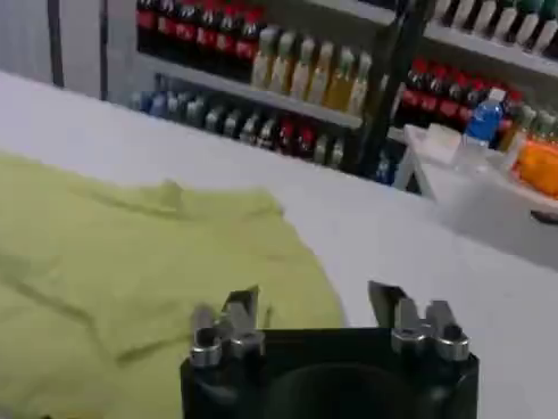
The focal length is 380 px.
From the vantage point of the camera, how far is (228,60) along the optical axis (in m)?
1.401

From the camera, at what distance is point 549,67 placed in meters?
1.188

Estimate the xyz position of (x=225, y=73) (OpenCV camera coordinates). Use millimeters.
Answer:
(-190, -490, 1384)

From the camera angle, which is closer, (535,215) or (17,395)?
(17,395)

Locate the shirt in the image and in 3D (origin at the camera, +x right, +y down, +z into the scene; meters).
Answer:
(88, 285), at (-0.171, 0.068, 0.349)

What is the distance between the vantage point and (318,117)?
1.376 meters

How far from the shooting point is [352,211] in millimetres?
590

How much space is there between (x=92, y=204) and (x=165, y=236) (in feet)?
0.324

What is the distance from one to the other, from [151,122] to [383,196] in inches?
17.48

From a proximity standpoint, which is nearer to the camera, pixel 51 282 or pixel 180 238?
pixel 51 282

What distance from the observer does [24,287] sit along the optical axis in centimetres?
33.3

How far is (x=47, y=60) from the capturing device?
2.061 m

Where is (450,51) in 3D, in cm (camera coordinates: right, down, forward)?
(66.8, -61.2, 141.9)

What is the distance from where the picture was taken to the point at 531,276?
21.22 inches

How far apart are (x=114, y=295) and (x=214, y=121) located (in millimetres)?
1187

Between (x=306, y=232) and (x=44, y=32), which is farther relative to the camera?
(x=44, y=32)

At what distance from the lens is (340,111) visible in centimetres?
136.7

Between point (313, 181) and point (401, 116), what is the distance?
2.796 feet
